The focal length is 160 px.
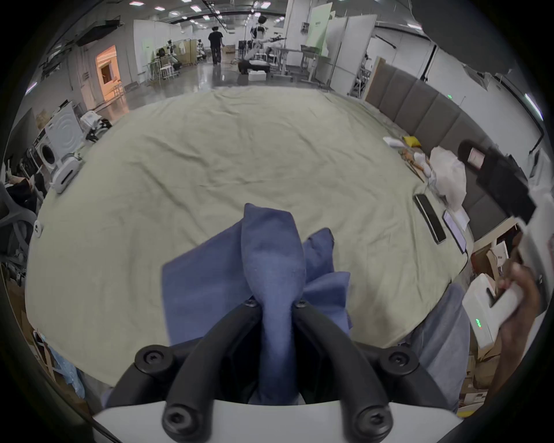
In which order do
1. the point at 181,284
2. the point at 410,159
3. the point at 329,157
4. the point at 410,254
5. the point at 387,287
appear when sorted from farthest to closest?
1. the point at 410,159
2. the point at 329,157
3. the point at 410,254
4. the point at 387,287
5. the point at 181,284

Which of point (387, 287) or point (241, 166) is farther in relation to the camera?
point (241, 166)

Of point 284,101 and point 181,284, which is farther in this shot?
point 284,101

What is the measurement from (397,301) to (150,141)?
68.3 cm

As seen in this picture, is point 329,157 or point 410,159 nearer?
point 329,157

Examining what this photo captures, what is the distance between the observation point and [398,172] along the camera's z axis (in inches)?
15.61

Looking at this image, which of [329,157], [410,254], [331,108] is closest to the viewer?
[410,254]

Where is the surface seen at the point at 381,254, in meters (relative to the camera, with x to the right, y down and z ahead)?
(0.185, 0.058, 0.248)

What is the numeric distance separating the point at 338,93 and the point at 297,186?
3.085 ft

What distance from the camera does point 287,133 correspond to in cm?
39.8

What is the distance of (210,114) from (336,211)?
491 mm

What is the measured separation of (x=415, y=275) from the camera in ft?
0.762

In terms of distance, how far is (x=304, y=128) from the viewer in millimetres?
429

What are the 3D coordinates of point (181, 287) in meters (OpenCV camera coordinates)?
(-0.122, 0.083, 0.173)

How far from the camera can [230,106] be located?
1.549 ft

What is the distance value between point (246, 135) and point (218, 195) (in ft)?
0.664

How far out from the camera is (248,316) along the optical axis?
0.078 m

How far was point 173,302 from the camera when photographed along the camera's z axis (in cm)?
16.3

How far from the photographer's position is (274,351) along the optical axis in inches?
2.92

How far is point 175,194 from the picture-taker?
255 millimetres

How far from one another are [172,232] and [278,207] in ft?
0.574

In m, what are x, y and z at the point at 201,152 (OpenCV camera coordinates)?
(-0.170, -0.157, 0.321)

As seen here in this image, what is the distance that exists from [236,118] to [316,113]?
30.1cm
